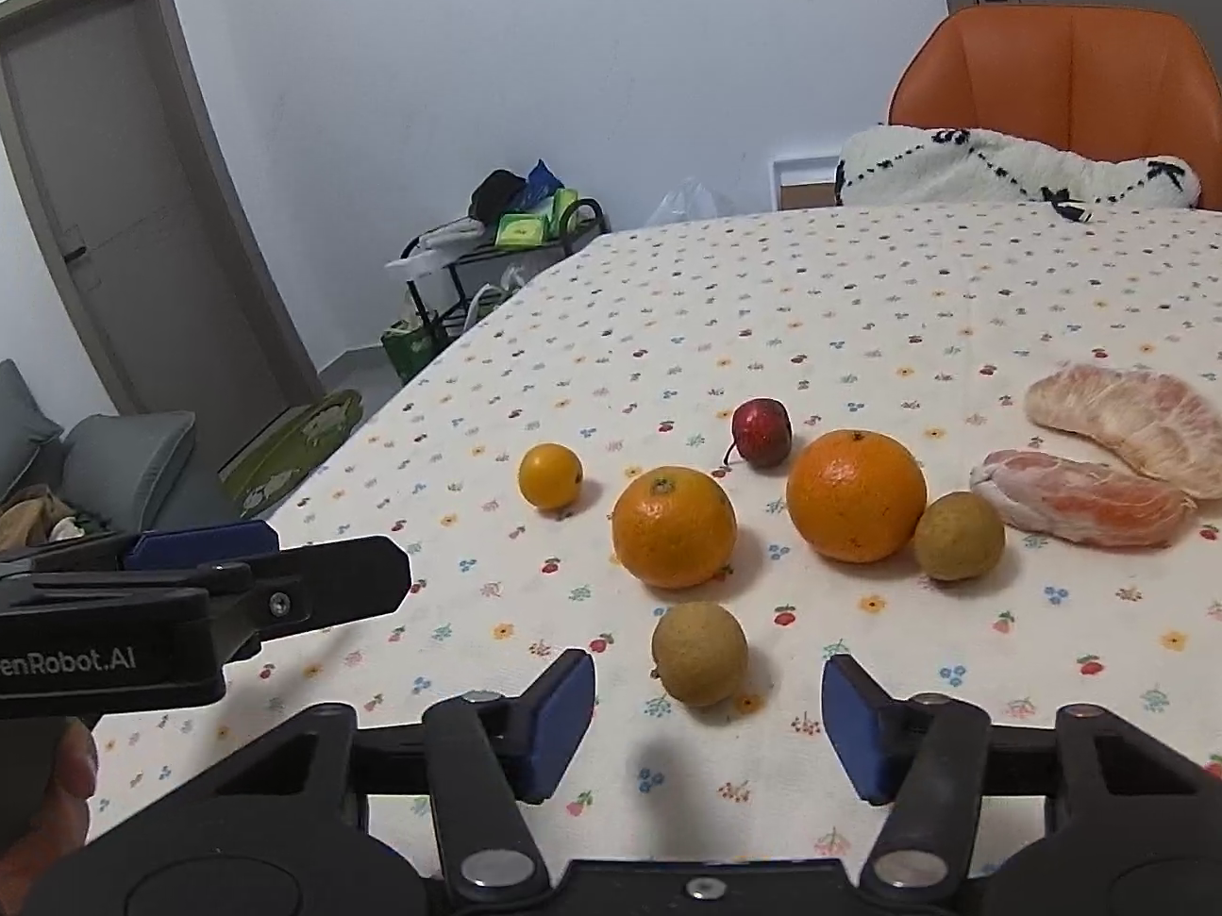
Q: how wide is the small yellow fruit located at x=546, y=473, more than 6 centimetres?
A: No.
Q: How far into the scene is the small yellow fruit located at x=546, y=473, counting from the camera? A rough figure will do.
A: 27 centimetres.
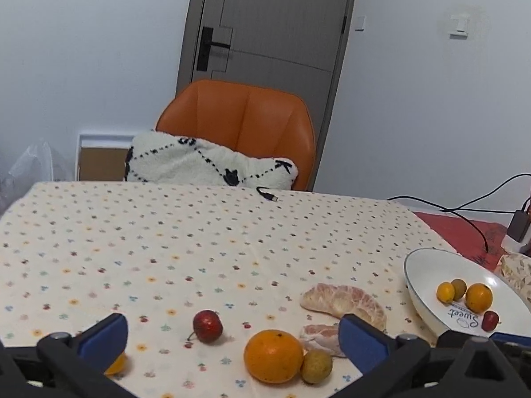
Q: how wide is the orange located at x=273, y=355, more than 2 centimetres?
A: Yes.
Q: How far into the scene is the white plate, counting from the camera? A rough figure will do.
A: 38 centimetres.
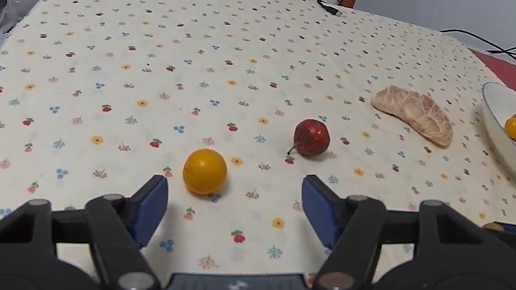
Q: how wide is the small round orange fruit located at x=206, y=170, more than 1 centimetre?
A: Yes.
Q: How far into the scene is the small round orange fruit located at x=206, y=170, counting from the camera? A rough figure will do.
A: 18 centimetres.
